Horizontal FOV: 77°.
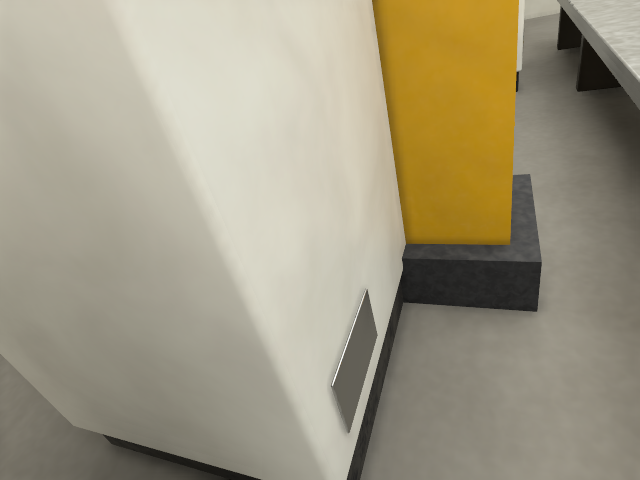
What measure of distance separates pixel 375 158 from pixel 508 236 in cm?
65.1

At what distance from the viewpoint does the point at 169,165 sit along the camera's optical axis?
0.505 metres

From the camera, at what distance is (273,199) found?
2.223 feet

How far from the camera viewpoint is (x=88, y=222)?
63.6 cm

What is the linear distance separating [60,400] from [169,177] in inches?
44.25

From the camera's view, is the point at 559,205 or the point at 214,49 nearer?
the point at 214,49

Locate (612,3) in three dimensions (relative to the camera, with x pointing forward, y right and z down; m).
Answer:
(2.652, 1.935, -1.564)

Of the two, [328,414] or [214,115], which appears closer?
[214,115]

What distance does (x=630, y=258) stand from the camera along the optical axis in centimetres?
167.6

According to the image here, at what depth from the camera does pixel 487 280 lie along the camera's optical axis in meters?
1.553

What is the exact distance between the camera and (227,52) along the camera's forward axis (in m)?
0.558

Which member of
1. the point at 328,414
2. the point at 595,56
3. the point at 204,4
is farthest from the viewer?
the point at 595,56

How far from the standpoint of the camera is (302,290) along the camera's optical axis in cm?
78.3

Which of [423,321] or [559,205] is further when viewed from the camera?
[559,205]

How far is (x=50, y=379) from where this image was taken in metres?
1.163

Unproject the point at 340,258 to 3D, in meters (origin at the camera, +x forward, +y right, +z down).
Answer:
(0.976, 0.050, 0.045)

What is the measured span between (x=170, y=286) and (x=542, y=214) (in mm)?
1971

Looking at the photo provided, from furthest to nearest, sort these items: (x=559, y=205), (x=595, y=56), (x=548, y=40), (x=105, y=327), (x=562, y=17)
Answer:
(x=548, y=40) → (x=562, y=17) → (x=595, y=56) → (x=559, y=205) → (x=105, y=327)

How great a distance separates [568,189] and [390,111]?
1.369m

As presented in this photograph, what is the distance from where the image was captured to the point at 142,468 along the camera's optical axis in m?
1.408

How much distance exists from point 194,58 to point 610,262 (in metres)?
1.845

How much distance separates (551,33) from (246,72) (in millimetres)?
5675

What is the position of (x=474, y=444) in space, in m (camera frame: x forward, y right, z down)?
(1.217, 0.469, 0.621)
